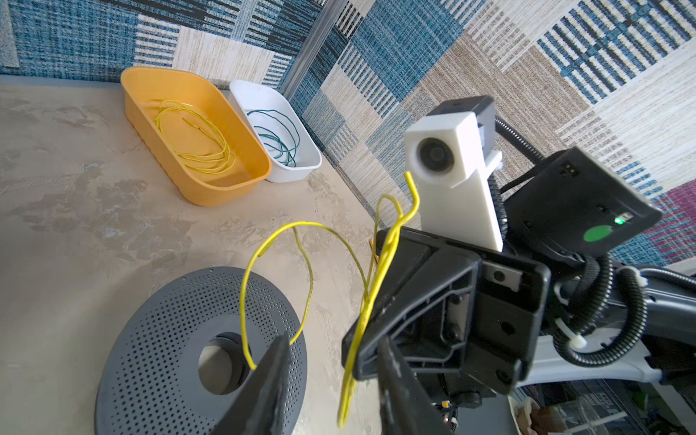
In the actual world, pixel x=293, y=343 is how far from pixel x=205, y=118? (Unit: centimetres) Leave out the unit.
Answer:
44.7
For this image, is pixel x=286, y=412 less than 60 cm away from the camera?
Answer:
Yes
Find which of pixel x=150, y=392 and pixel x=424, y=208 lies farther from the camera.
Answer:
pixel x=150, y=392
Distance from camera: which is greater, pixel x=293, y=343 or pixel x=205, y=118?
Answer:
pixel x=205, y=118
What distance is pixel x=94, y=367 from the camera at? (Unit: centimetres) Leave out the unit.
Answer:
24.5
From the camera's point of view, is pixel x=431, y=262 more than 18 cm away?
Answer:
No
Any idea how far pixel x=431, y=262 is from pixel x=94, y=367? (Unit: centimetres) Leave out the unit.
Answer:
33.7
